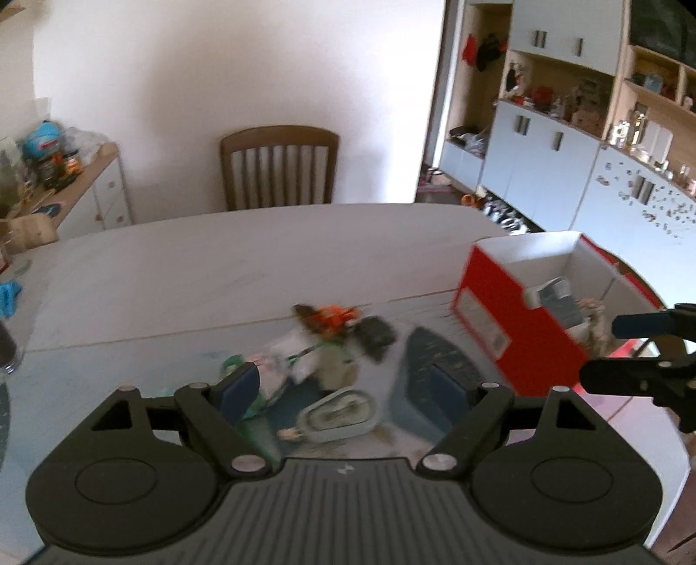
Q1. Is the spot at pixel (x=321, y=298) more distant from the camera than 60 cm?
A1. No

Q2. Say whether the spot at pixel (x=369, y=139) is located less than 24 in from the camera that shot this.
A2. No

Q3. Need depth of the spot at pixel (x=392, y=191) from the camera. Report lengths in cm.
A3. About 147.4 cm.

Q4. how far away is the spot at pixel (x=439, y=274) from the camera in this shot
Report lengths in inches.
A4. It's about 19.9 in away.

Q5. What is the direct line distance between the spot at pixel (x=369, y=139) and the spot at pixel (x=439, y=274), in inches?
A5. ~38.6 in

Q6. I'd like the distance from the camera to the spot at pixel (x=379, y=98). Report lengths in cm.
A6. I'd estimate 115.9 cm.

